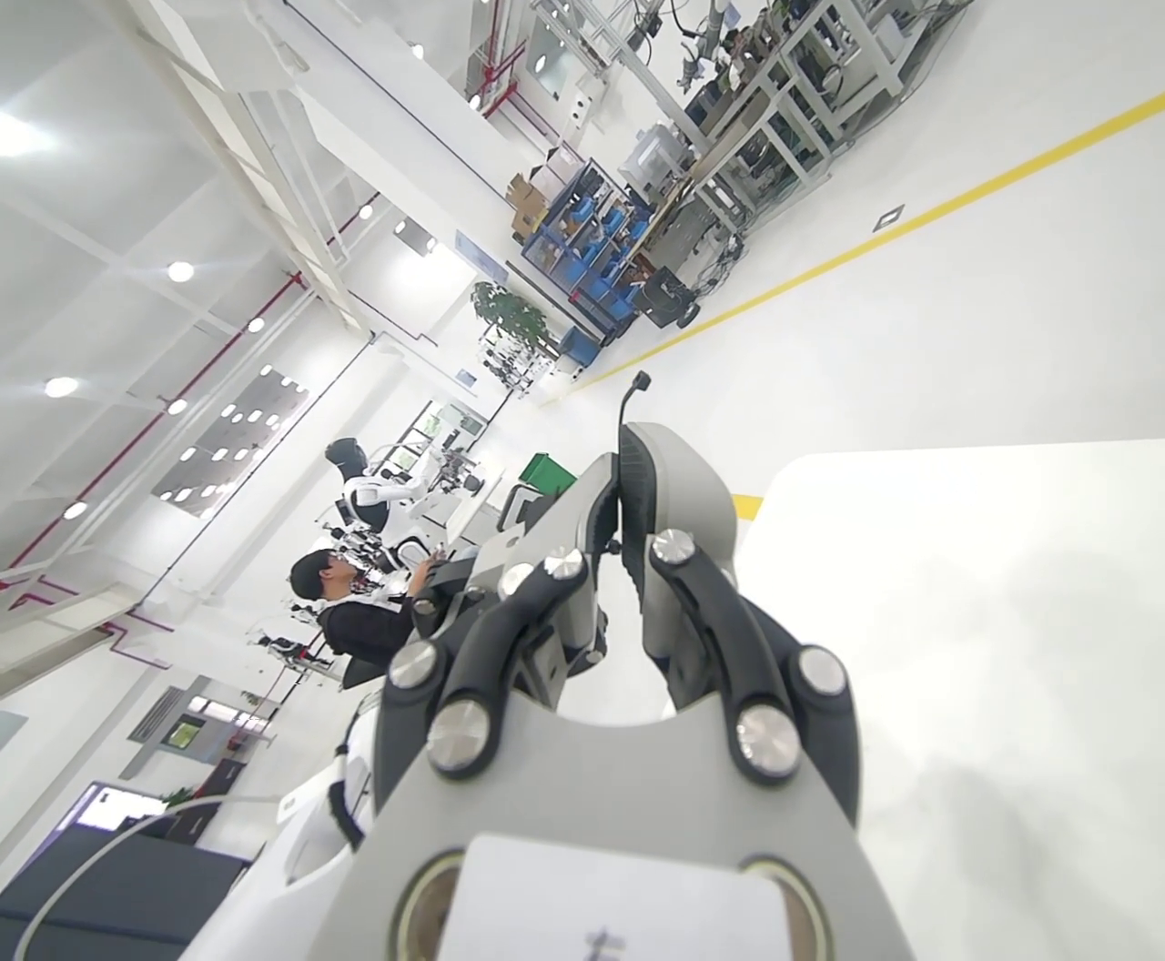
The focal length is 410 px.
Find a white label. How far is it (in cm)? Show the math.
Position in the image: (528, 899)
Edges: (455, 897), (782, 897)
Span in pixels = 782 - 455 = 327 px
Physical span ~ 3.5 cm
Distance from the camera = focal length * physical span / span in pixels = 410 * 3.5 / 327 = 4.4 cm
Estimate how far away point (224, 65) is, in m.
3.411
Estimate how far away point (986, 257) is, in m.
1.400
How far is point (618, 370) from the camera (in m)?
4.337
